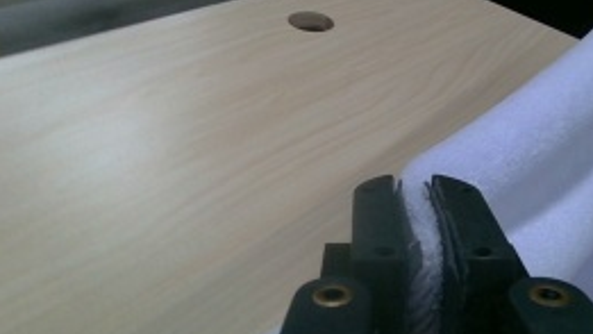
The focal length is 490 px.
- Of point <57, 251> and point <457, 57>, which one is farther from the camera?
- point <457, 57>
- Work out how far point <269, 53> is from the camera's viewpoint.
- 0.477 meters
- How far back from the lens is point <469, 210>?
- 0.089 meters
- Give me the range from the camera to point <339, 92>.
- 0.433 meters
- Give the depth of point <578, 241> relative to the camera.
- 0.153 meters
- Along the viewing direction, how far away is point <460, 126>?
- 0.409 meters
